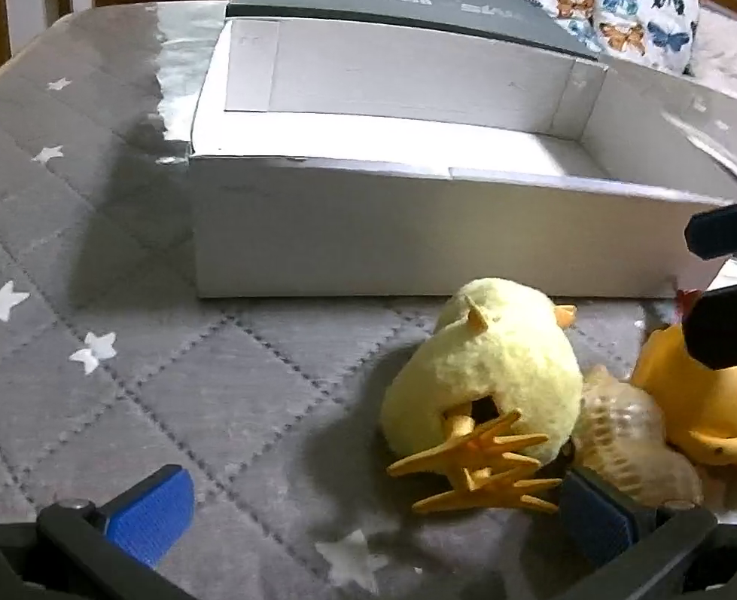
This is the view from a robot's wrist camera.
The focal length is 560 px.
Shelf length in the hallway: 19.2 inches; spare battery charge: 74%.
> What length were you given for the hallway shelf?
The hallway shelf is 19.2 inches long.
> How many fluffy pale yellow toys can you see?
Just one
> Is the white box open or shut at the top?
Open at the top
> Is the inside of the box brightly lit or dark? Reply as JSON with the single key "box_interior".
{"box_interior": "brightly lit"}
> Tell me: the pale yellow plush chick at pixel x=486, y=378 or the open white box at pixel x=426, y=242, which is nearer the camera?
The pale yellow plush chick.
